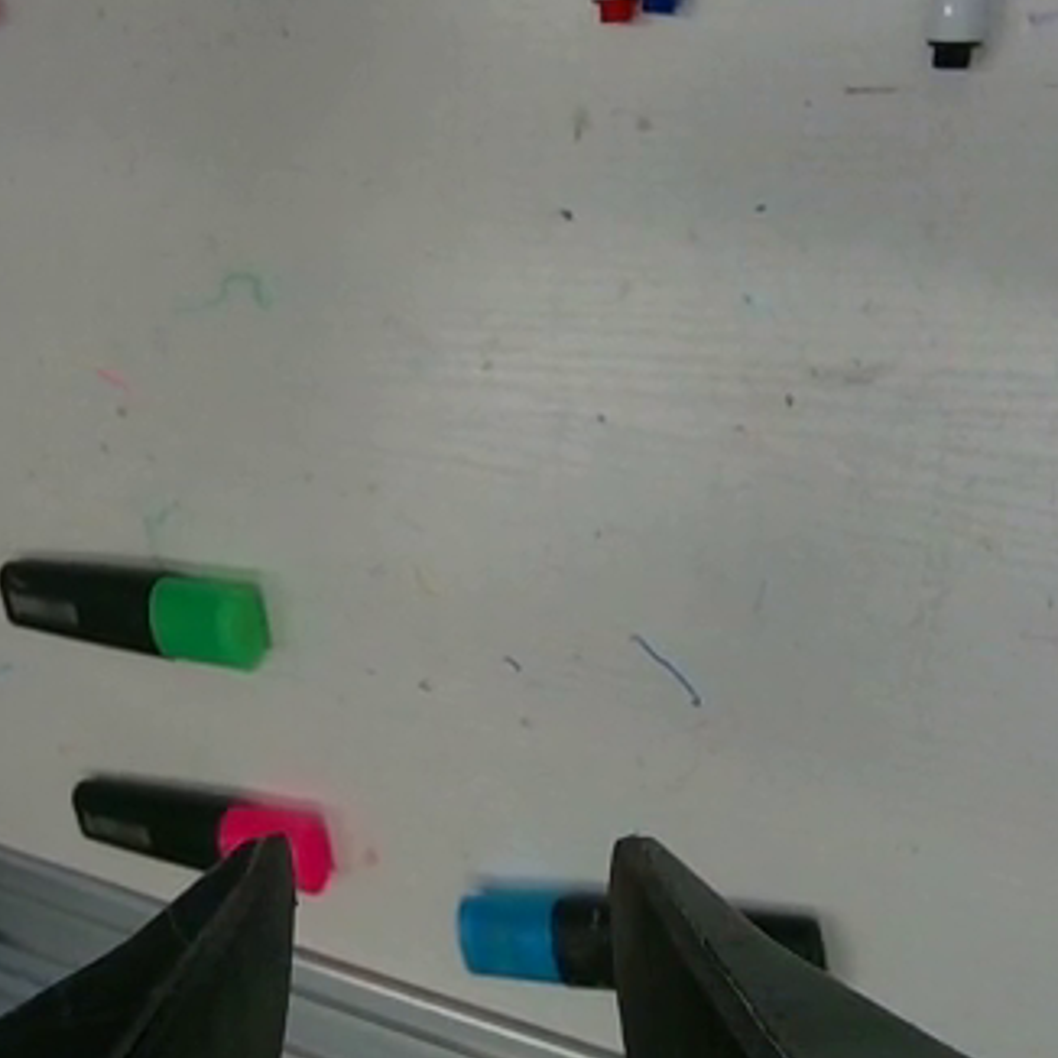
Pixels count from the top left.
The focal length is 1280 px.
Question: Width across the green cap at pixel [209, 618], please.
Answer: Best guess: 3.6 cm.

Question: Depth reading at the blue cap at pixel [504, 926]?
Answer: It's about 37.2 cm away.

